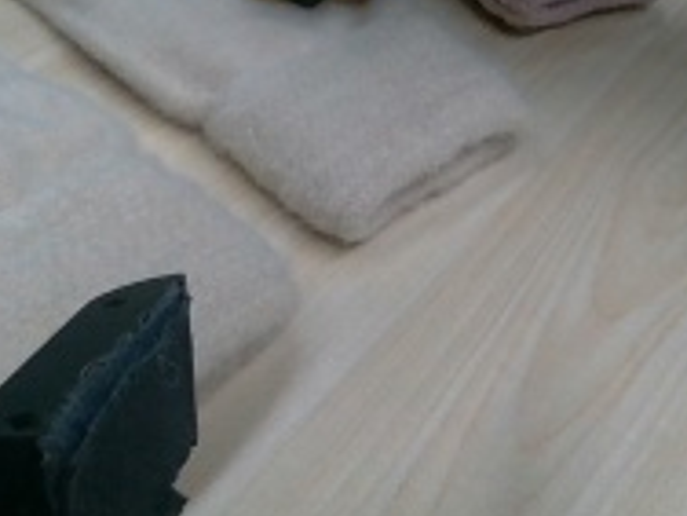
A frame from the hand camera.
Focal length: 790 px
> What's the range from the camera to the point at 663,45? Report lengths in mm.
270
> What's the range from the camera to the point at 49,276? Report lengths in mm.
146
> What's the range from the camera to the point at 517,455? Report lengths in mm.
156
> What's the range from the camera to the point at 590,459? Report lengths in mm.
157
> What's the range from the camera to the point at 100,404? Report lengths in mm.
72
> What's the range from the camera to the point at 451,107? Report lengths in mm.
206
